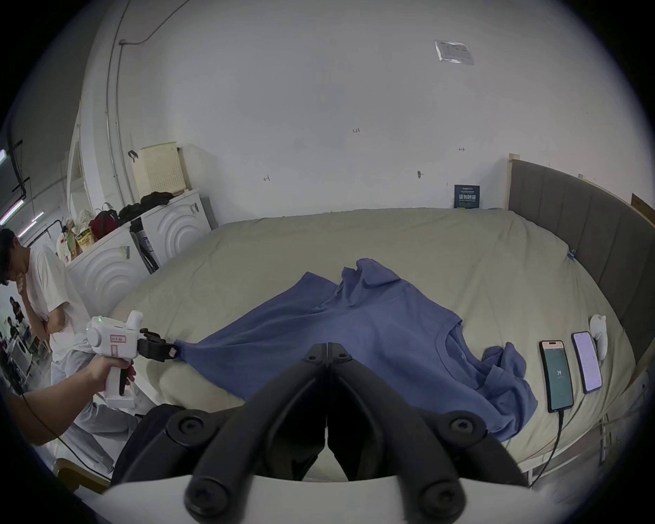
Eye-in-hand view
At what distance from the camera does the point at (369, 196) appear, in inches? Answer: 45.5
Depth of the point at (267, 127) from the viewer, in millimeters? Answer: 1065
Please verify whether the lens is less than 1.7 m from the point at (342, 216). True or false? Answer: true
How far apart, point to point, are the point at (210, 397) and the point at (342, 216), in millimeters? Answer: 979
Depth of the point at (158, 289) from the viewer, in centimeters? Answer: 68.1
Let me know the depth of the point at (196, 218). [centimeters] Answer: 130.5
